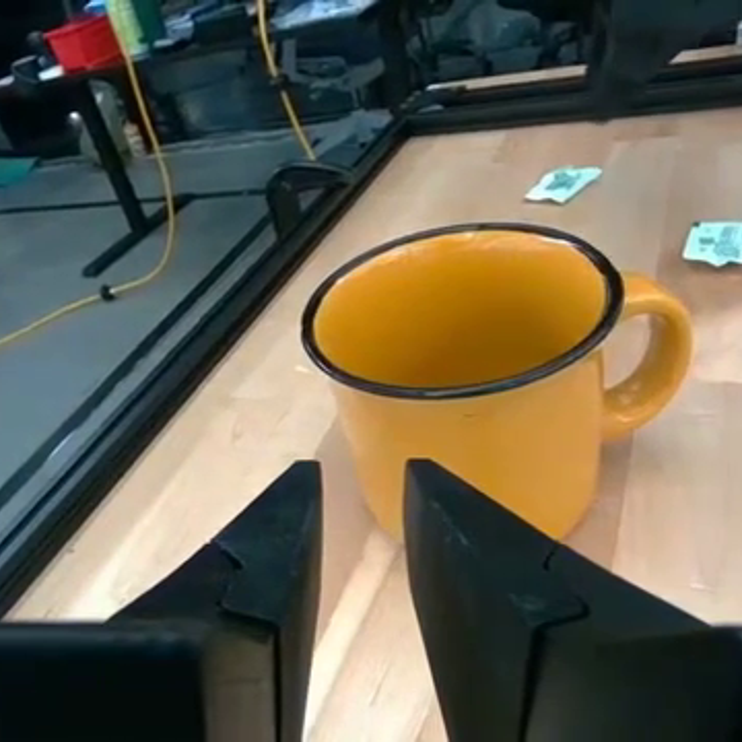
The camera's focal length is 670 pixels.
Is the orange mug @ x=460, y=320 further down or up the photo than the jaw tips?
up
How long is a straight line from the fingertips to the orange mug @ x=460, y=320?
19.6cm
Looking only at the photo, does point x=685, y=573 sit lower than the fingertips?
yes
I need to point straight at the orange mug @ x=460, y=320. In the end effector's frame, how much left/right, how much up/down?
right by 5.8cm / down by 2.1cm
